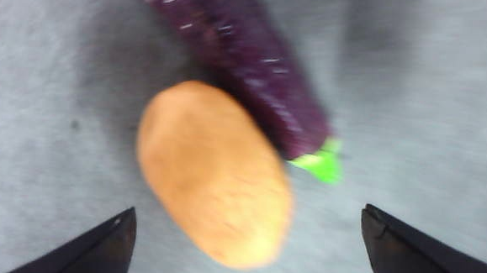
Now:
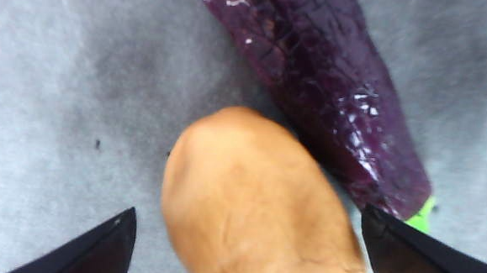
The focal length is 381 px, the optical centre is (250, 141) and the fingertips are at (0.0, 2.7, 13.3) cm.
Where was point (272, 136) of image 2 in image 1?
[214, 96]
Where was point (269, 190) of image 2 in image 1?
[213, 132]
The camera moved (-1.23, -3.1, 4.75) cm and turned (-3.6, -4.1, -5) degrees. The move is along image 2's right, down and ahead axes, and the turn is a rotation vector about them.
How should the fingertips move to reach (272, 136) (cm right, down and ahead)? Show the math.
In image 1: (214, 96)
Lens distortion: small
Corrected for the turn = (214, 96) rotated by (3.6, 4.1, 5) degrees = (246, 70)
Shift in y = 70 - 136 = -66 px
Pixels from centre = 70 - 141 = -71 px
Depth = (focal length * move down - pixels from centre * move ahead) / shift = (381 * (-3.1) - (-71) * 4.75) / (-66) = (-1181.1 - (-337.25)) / (-66) = -843.85 / (-66) = 12.8 cm
Right of the camera = (x - centre x) * depth / focal length = (272 - 250) * 12.8 / 381 = 0.7 cm
Down from the camera = (y - centre y) * depth / focal length = (136 - 141) * 12.8 / 381 = -0.2 cm
Offset = (right, down, depth) - fingertips = (0.7, -0.2, 12.8) - (0.0, 2.7, 13.3) = (0.7, -2.9, -0.5) cm
Between the fingers? no
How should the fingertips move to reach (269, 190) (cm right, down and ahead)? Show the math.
In image 1: (213, 132)
Lens distortion: small
Corrected for the turn = (213, 132) rotated by (3.6, 4.1, 5) degrees = (242, 106)
Shift in y = 106 - 190 = -84 px
Pixels from centre = 106 - 141 = -35 px
Depth = (focal length * move down - pixels from centre * move ahead) / shift = (381 * (-3.1) - (-35) * 4.75) / (-84) = (-1181.1 - (-166.25)) / (-84) = -1014.85 / (-84) = 12.1 cm
Right of the camera = (x - centre x) * depth / focal length = (269 - 250) * 12.1 / 381 = 0.6 cm
Down from the camera = (y - centre y) * depth / focal length = (190 - 141) * 12.1 / 381 = 1.6 cm
Offset = (right, down, depth) - fingertips = (0.6, 1.6, 12.1) - (0.0, 2.7, 13.3) = (0.6, -1.1, -1.2) cm
Between the fingers? maybe
